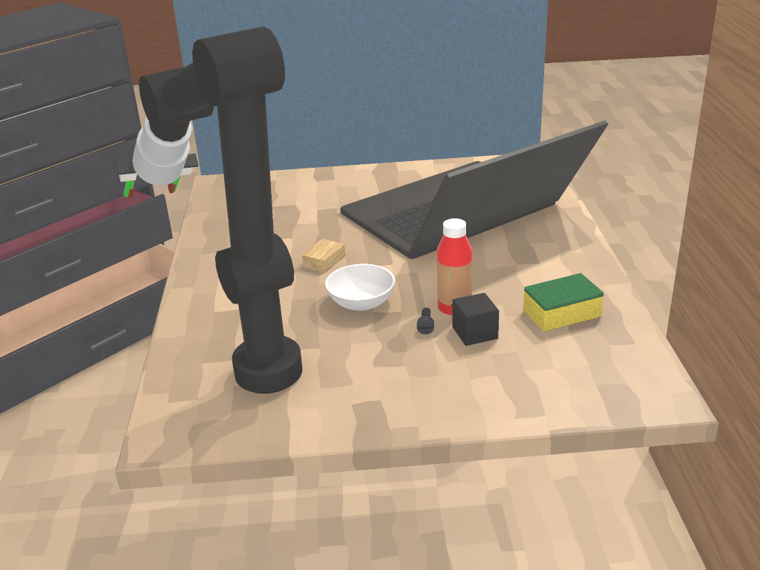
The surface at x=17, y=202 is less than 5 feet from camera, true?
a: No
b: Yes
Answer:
a: No
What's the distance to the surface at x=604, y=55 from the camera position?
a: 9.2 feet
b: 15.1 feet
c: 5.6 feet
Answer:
b: 15.1 feet
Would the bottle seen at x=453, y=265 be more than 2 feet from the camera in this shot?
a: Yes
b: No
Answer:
a: Yes
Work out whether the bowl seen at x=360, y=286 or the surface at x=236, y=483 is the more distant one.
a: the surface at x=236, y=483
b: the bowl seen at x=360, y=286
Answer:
a: the surface at x=236, y=483
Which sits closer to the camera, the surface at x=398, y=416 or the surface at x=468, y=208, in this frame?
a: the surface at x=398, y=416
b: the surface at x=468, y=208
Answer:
a: the surface at x=398, y=416
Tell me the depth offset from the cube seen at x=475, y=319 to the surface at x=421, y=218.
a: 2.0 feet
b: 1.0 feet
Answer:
b: 1.0 feet
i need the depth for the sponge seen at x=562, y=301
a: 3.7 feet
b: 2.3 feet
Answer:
a: 3.7 feet
